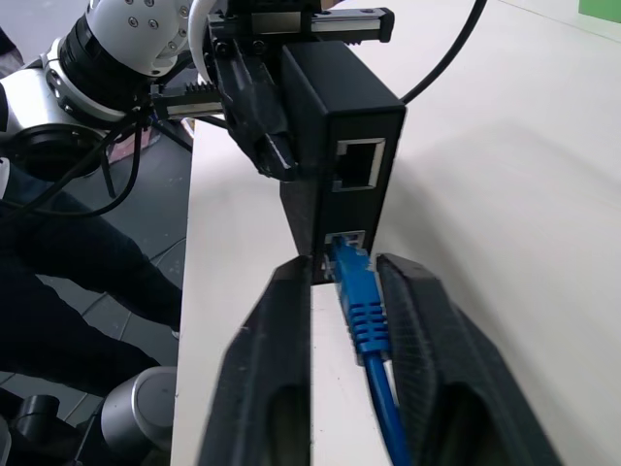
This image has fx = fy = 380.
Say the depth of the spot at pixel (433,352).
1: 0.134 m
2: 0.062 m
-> 2
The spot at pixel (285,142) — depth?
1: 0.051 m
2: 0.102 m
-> 2
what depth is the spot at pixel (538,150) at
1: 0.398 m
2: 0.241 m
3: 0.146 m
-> 2
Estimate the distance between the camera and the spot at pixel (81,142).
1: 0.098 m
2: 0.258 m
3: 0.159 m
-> 2
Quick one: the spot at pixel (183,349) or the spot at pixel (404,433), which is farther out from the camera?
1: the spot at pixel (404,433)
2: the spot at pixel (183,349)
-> 2
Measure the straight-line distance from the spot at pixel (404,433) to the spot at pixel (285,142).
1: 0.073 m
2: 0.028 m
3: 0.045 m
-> 1
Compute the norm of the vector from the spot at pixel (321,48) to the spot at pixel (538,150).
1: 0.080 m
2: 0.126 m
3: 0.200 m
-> 3
